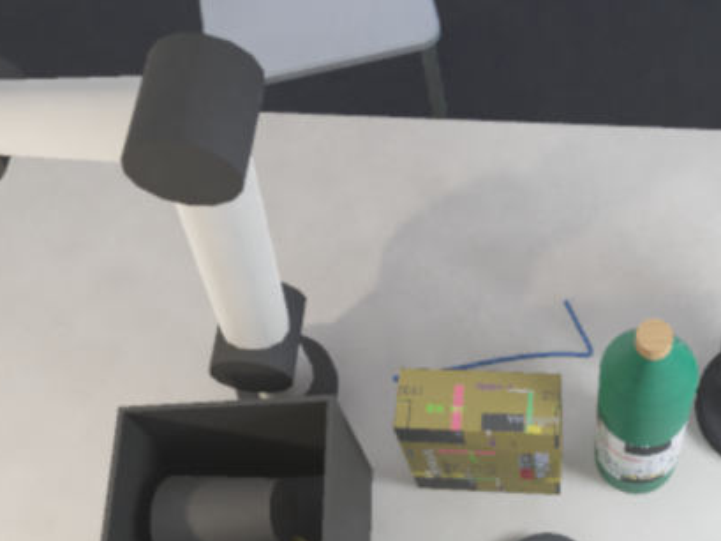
Q: camera to pixel [515, 44] distance pls
[1] 259.5 cm [2] 118.1 cm
A: [1] 259.5 cm
Q: How far does pixel [154, 62] lie from the point of view of this shot?
[1] 78.9 cm [2] 130.4 cm
A: [1] 78.9 cm
Q: From the camera's point of view, how much farther is pixel [237, 411] than pixel [101, 143]?
[1] 10.7 cm [2] 33.8 cm [3] 60.2 cm [4] 19.0 cm
A: [4] 19.0 cm
Q: Which is nearer to the camera, would you say: pixel [579, 452] or pixel [177, 154]?
[1] pixel [177, 154] [2] pixel [579, 452]
A: [1] pixel [177, 154]
